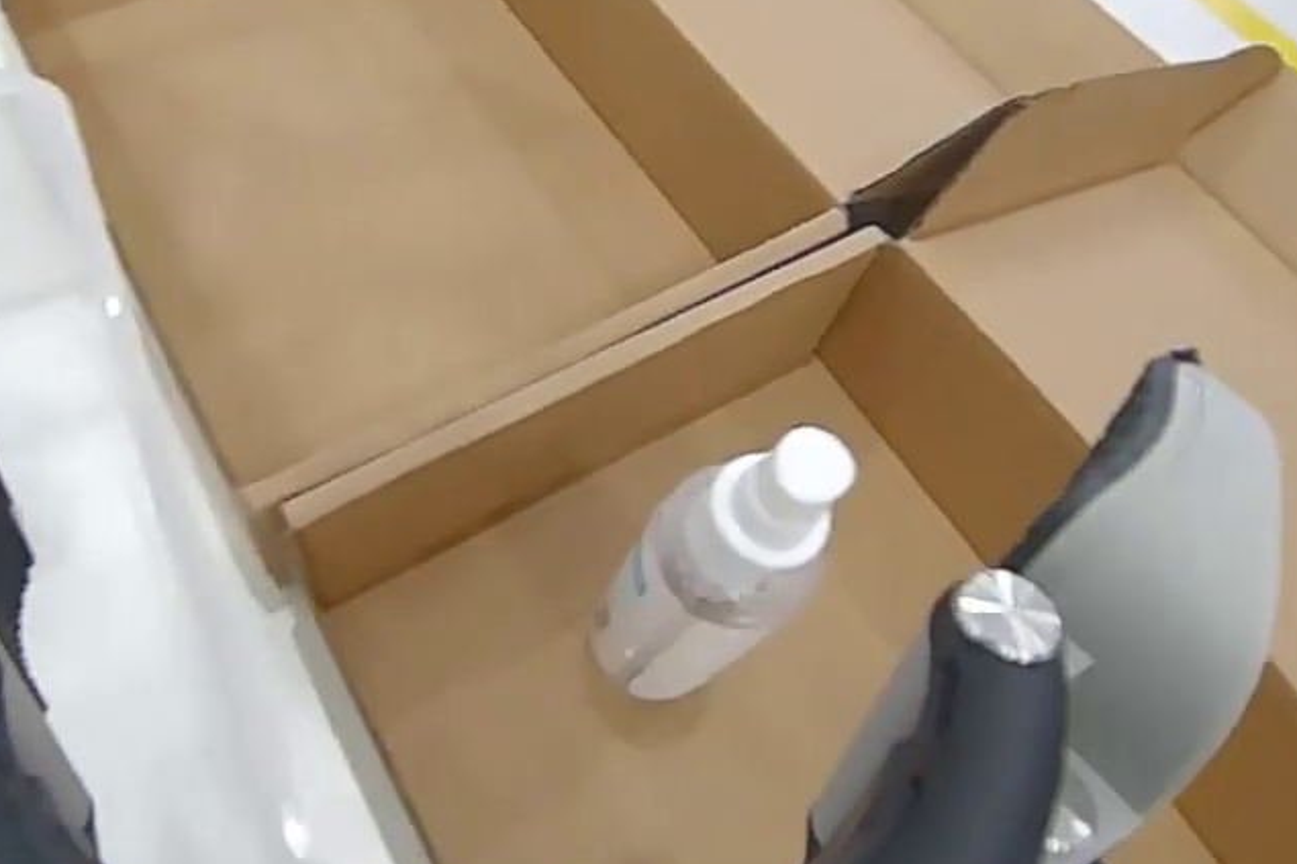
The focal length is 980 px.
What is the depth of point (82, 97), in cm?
39.8
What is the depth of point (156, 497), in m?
0.32
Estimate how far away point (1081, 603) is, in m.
0.09
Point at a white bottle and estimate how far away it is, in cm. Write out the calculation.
Pixel: (717, 566)
Endpoints: (673, 493), (779, 628)
Size in pixels = √((779 - 673)² + (628 - 493)²) = 172 px
Real size ≈ 4.0 cm
Depth = focal length · real size / size in pixels = 980 · 4.0 / 172 = 22.8 cm
